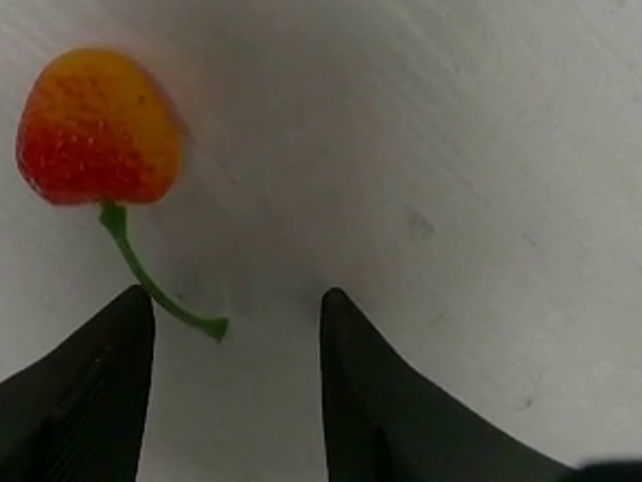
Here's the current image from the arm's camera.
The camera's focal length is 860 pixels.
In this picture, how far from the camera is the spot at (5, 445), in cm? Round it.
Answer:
Around 8 centimeters.
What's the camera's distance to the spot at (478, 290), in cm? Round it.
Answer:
Around 14 centimeters.
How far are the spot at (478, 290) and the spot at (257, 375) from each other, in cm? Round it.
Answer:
Around 4 centimeters.
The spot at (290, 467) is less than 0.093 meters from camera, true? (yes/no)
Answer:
No.
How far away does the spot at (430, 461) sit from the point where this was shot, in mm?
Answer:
Around 78 millimeters.
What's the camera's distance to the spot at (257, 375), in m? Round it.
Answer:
Around 0.16 meters.
